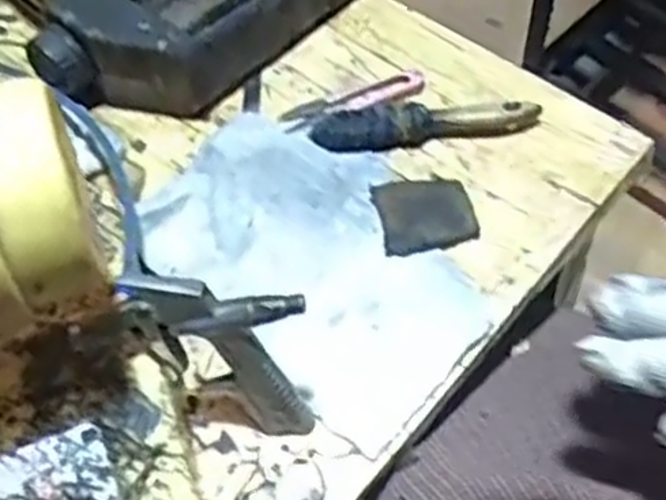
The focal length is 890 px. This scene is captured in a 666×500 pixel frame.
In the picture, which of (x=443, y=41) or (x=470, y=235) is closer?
(x=470, y=235)

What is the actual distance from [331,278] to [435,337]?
0.070 metres

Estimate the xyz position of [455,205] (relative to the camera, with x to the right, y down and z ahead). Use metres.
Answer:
(0.077, -0.028, 0.553)

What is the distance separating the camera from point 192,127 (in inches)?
23.99

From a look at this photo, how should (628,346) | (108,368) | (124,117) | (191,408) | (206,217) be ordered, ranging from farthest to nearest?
(124,117)
(206,217)
(191,408)
(108,368)
(628,346)

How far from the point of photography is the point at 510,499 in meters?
0.458

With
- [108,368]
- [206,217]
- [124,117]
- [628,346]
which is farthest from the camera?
[124,117]

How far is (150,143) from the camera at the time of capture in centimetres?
60.6

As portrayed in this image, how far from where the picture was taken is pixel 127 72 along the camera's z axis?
1.934ft

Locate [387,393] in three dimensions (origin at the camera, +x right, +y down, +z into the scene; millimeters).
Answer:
(30, 78, 492)

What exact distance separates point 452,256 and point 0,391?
25.6cm

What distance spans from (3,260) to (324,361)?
0.206m

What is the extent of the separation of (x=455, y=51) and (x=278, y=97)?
133mm

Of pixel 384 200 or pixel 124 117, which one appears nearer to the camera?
pixel 384 200

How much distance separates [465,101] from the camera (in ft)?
2.026

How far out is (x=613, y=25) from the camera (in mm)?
1222

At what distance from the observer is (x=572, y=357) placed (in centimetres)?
54.3

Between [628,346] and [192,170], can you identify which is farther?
[192,170]

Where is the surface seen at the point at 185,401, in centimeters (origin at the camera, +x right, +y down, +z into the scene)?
(-7.9, 8.1, 49.7)

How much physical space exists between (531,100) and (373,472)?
29.0cm

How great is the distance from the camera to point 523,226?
0.551 metres

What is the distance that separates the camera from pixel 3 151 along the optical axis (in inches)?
13.01

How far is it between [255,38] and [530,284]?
250 millimetres
